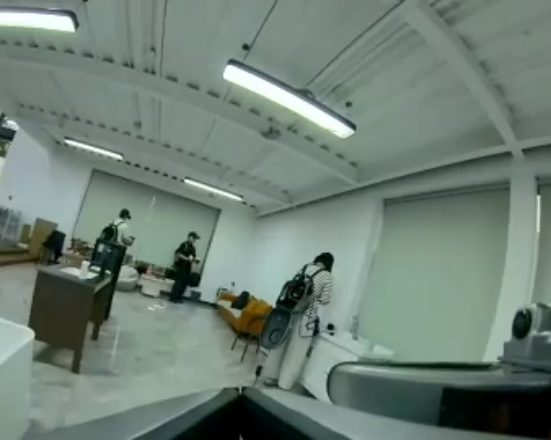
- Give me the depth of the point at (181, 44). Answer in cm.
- I'd say 191.0 centimetres.
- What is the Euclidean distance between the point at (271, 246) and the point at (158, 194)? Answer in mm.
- My estimate is 2582 millimetres.
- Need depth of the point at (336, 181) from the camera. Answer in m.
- 3.747 metres or so.
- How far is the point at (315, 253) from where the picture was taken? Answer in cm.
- About 379.1 centimetres.
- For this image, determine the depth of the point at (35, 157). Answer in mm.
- Somewhere near 3817 millimetres.
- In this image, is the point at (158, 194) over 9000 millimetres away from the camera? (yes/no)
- No
